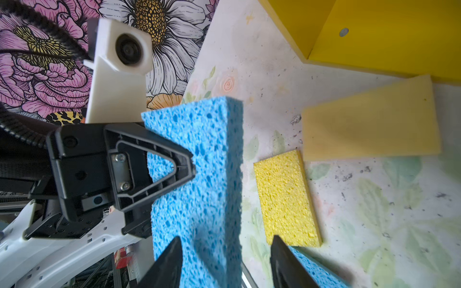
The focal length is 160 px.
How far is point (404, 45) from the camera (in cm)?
16.9
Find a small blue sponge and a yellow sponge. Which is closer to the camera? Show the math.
Small blue sponge: pixel (325, 278), depth: about 18.9 cm
Yellow sponge: pixel (287, 208), depth: about 23.2 cm
Compare the depths: 18.9 < 23.2
Closer to the camera: small blue sponge
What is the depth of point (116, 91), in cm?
13.4
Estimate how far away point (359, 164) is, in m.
0.194
